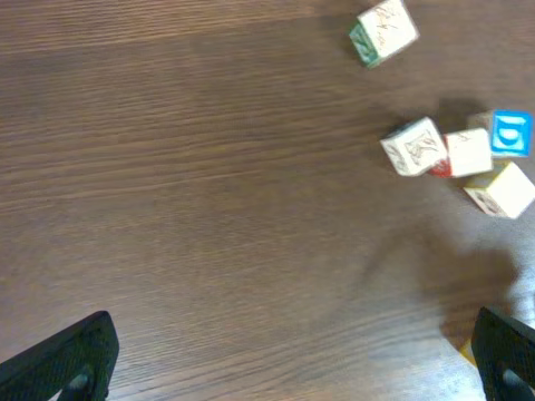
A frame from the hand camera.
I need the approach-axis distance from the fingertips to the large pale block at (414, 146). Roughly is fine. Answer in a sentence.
The gripper's remaining advance to be level with the large pale block at (414, 146) is 7 in.
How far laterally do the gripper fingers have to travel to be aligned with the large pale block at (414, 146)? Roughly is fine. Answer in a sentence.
Lining my fingers up with the large pale block at (414, 146) takes a sideways move of 3 in to the right.
